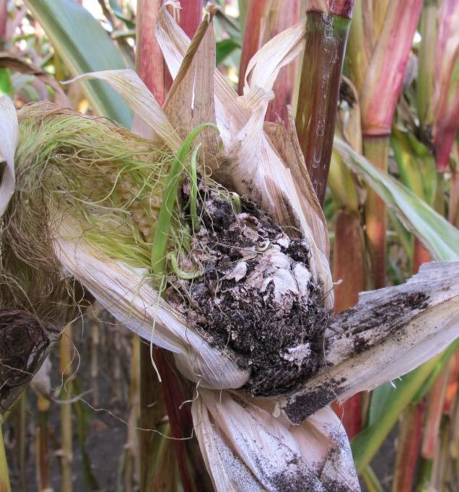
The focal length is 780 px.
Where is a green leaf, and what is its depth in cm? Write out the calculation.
Pixel: (388, 414)
Endpoints: (355, 464), (440, 355)
Size in pixels = √((440 - 355)² + (464 - 355)²) = 138 px
Actual size ≈ 10.4 cm
Distance = focal length × actual size / size in pixels = 780 × 10.4 / 138 = 58.8 cm
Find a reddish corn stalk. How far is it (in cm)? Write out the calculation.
Pixel: (348, 293)
Endpoints: (348, 211), (351, 438)
Size in pixels = √((351 - 348)² + (438 - 211)²) = 227 px
Actual size ≈ 16.7 cm
Distance = focal length × actual size / size in pixels = 780 × 16.7 / 227 = 57.4 cm
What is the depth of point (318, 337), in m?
0.381
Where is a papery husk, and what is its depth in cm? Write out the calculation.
Pixel: (253, 143)
Endpoints: (164, 9), (331, 303)
Size in pixels = √((331 - 164)² + (303 - 9)²) = 338 px
Actual size ≈ 16.9 cm
Distance = focal length × actual size / size in pixels = 780 × 16.9 / 338 = 39.0 cm
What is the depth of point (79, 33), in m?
0.505
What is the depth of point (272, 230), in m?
0.385
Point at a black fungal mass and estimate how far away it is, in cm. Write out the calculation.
Pixel: (252, 296)
Endpoints: (185, 186), (299, 384)
Size in pixels = √((299 - 185)² + (384 - 186)²) = 228 px
Actual size ≈ 10.8 cm
Distance = focal length × actual size / size in pixels = 780 × 10.8 / 228 = 36.9 cm
